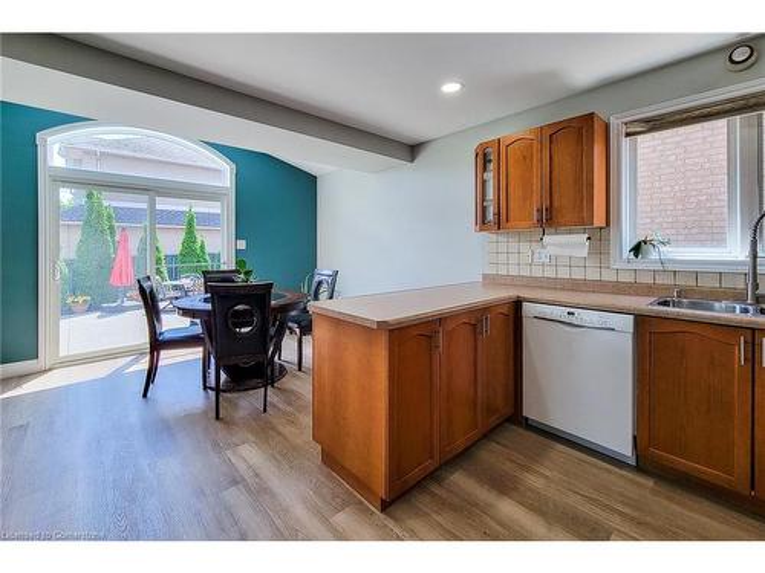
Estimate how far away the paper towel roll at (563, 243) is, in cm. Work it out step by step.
Endpoints: (541, 245), (589, 245)
Real size ≈ 35.4 cm
Apparent size = 589 - 541 = 48 px
Focal length ≈ 360 px
Distance from the camera = focal length × real size / apparent size = 360 × 35.4 / 48 = 265.5 cm
